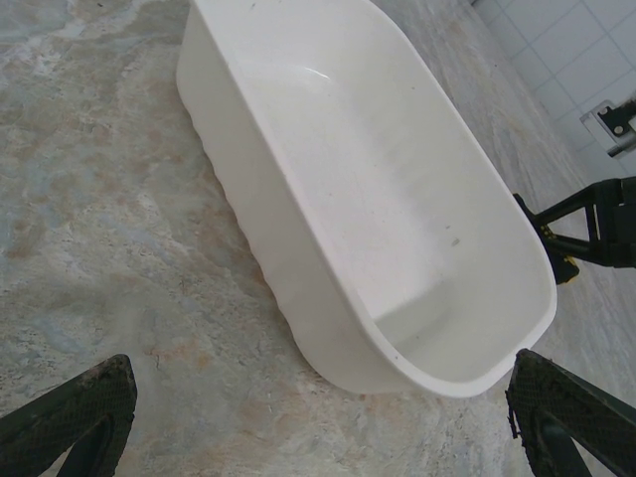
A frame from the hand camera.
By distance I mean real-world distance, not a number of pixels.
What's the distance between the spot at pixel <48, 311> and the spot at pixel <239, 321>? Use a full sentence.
A straight line from the spot at pixel <48, 311> to the spot at pixel <239, 321> would be 7.5 cm long.
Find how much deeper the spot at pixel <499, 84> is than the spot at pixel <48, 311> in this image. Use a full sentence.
Seen from the camera, the spot at pixel <499, 84> lies further off than the spot at pixel <48, 311> by about 41.3 cm.
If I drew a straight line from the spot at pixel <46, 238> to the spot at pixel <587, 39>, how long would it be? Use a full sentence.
The actual distance between the spot at pixel <46, 238> and the spot at pixel <587, 39> is close to 81.2 cm.
